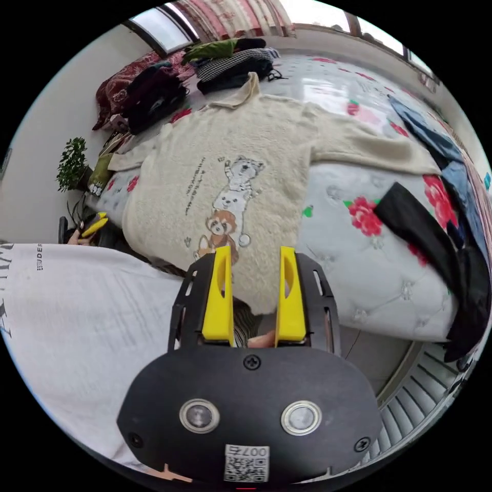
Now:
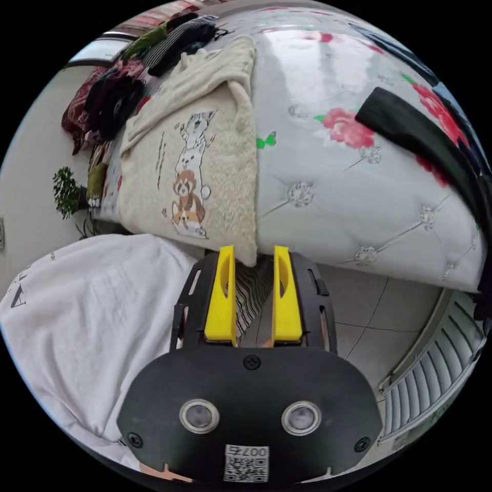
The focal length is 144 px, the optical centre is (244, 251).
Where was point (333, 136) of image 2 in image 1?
[354, 222]
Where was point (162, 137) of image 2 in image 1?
[201, 162]
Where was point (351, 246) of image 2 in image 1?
[350, 310]
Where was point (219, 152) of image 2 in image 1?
[264, 207]
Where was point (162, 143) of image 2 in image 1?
[200, 169]
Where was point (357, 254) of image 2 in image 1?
[353, 315]
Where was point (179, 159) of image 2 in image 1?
[219, 195]
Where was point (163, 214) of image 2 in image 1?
[185, 243]
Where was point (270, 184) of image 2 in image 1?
[301, 251]
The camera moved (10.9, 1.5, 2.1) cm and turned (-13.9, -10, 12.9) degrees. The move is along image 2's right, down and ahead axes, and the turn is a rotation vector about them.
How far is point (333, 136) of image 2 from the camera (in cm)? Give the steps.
Same point in image 1: (354, 222)
Lens distortion: too large to triangulate
Estimated depth ≈ 16.4 cm
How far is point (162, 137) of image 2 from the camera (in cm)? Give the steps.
Same point in image 1: (201, 162)
Lens distortion: too large to triangulate
Estimated depth ≈ 30.6 cm
